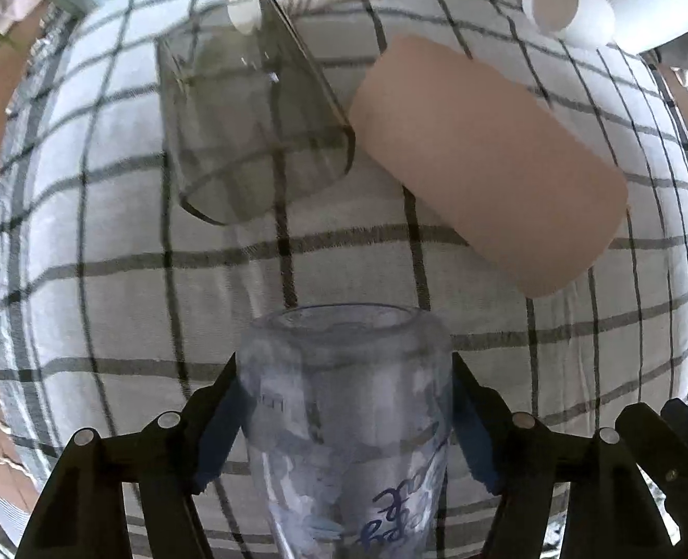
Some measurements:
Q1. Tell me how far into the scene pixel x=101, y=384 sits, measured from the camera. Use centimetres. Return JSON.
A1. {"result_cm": 13.1}

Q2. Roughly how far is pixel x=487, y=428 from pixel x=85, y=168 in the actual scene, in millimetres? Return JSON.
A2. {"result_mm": 226}

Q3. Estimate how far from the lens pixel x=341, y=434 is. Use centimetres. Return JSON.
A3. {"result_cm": 7.3}

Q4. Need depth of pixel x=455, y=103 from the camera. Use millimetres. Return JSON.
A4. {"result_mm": 92}

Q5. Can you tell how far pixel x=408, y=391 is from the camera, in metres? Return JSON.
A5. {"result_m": 0.081}

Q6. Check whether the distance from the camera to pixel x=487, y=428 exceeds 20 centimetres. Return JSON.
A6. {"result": false}

